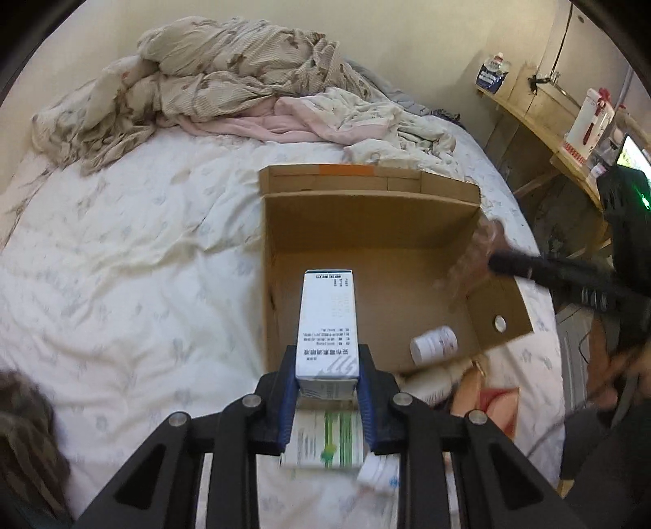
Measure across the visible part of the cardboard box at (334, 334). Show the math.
Physical size ≈ 2.7 cm
Edge pixels: (298, 334), (357, 334)
Size in pixels = 357 - 298 = 59 px
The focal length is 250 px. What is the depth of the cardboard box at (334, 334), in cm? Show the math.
Distance = focal length · physical size / size in pixels = 250 · 2.7 / 59 = 11.4 cm
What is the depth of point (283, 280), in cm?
31.7
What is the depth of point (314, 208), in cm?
27.0
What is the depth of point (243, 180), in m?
0.396
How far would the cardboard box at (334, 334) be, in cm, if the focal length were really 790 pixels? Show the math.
Distance = focal length · physical size / size in pixels = 790 · 2.7 / 59 = 36.2 cm
